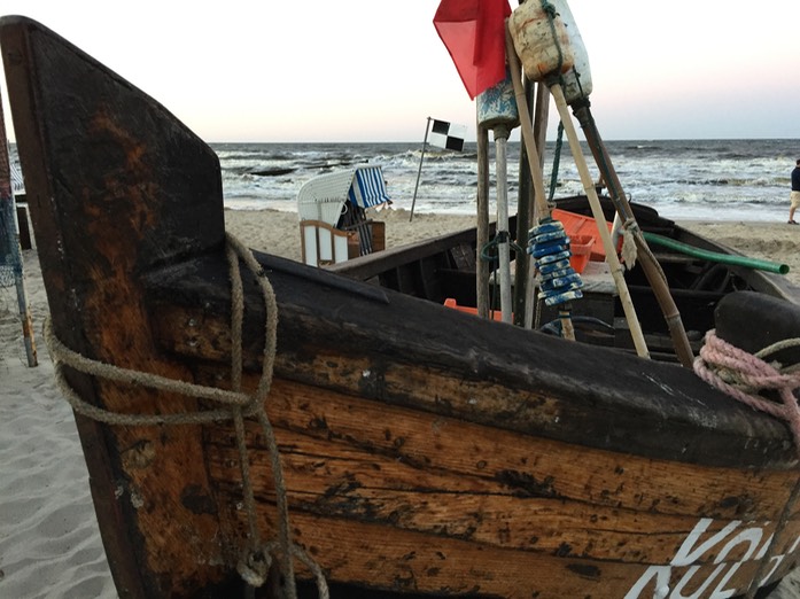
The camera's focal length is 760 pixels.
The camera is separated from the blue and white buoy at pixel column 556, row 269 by 2.82 metres.
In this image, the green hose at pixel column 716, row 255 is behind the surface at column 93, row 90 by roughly 1.51 metres.
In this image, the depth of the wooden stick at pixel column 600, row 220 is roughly 2.78 metres.
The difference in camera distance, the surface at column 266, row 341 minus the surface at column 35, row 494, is -2.02 metres.
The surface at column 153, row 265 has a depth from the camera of 1.73 metres.
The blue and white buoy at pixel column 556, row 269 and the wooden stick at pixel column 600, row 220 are 0.24 metres apart.
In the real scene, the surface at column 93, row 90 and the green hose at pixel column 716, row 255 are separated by 2.48 metres, point to point.
